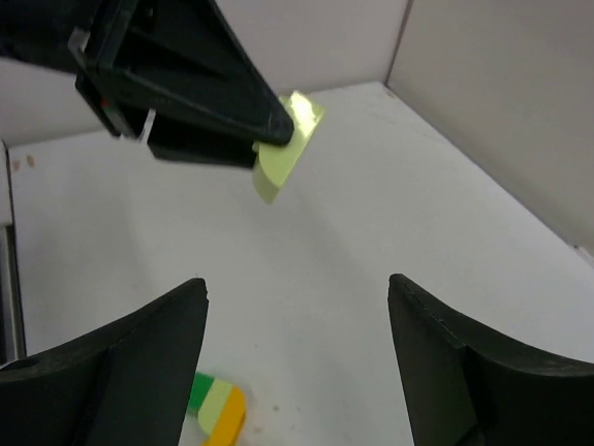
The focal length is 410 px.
**Question:** What depth would a depth sensor at the camera report for the spot at (220, 328)?
**Answer:** I'd say 45.6 cm.

**Question:** Say the depth of the spot at (262, 21).
**Answer:** Approximately 70.4 cm.

**Question:** Which is at a greater distance from the camera, the spot at (23, 224) or the spot at (349, 331)?
**Answer:** The spot at (23, 224) is more distant.

**Question:** Distance from camera: which is greater, the spot at (588, 248) or the spot at (11, 1)?
**Answer:** The spot at (588, 248) is deeper.

**Question:** How far is the spot at (371, 117) from where the picture was taken?
**Answer:** The spot at (371, 117) sits about 78.1 cm away.

